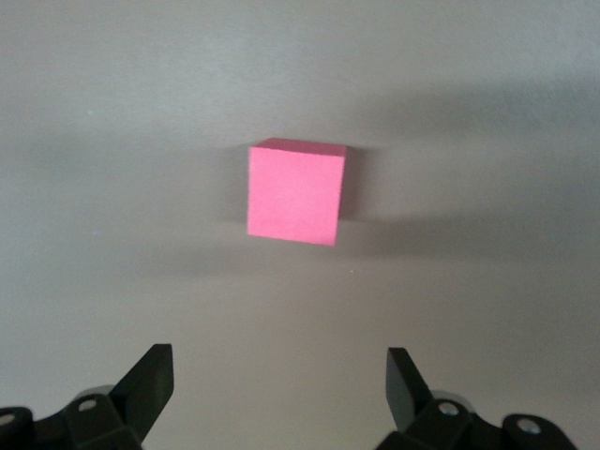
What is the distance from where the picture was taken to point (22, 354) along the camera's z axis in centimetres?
39.8

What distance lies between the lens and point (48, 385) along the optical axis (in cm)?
40.9

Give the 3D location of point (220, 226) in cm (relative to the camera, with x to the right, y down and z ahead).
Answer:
(-7.1, -0.2, 31.3)

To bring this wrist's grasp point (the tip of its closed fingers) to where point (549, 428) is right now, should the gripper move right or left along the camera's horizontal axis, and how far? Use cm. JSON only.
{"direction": "right", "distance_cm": 7.5}

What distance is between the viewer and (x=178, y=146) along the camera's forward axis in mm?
294

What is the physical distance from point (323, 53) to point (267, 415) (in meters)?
0.347

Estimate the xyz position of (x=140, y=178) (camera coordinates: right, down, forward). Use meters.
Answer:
(-0.138, -0.043, 0.308)

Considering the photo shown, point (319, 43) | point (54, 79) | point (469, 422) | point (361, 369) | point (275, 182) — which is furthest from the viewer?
point (361, 369)

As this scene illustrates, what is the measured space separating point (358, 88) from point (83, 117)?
0.223 m

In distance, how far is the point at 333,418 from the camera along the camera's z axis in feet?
1.213

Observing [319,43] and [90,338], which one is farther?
[90,338]

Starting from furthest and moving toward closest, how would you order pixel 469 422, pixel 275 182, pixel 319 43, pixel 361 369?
pixel 361 369 > pixel 319 43 > pixel 275 182 > pixel 469 422

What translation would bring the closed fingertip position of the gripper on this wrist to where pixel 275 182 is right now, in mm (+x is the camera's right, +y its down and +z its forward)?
(-7, -92, 68)

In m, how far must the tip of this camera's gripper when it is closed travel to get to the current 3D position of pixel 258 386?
0.229

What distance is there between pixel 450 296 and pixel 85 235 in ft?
1.087

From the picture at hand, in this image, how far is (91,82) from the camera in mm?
285

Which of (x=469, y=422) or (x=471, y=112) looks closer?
(x=469, y=422)

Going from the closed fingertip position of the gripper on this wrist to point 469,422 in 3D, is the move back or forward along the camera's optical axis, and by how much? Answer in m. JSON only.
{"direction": "back", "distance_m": 0.064}

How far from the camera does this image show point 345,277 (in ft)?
1.028

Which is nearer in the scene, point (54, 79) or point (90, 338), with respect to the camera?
point (54, 79)

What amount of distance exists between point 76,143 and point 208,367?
243 millimetres

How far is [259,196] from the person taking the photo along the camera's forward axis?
237 mm

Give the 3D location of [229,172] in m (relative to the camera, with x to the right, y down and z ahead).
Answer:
(-0.060, -0.046, 0.296)

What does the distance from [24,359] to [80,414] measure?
399 mm

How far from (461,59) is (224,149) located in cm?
18.4

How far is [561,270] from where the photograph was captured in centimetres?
28.6

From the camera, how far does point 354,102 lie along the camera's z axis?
0.869 ft
